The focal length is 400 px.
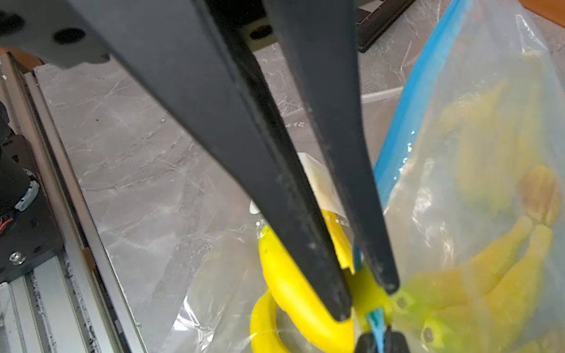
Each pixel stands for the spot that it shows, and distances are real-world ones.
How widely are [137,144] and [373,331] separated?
528 millimetres

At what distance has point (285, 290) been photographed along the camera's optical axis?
12.56 inches

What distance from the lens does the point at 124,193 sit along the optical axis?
0.534 meters

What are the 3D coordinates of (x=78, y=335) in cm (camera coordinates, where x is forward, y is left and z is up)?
(44.5, 17.6, -13.1)

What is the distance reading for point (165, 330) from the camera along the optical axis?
0.425 m

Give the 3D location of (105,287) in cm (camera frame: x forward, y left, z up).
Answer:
(48.0, 16.8, -10.0)

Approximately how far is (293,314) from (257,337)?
0.062 meters

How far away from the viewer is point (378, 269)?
89 mm

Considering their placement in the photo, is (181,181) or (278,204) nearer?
(278,204)

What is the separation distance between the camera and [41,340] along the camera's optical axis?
450 millimetres

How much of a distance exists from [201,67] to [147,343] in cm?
39.4

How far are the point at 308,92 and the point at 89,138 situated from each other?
1.901ft

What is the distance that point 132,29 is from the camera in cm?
7.4

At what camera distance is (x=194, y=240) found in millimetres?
475

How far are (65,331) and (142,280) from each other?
7.0 centimetres

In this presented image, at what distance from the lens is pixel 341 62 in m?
0.075

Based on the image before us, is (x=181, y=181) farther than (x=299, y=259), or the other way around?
(x=181, y=181)

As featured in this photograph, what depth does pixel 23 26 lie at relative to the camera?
9.1 cm

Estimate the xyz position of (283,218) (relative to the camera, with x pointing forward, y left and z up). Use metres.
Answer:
(0.085, -0.001, -0.007)

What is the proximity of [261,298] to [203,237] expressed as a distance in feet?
0.421
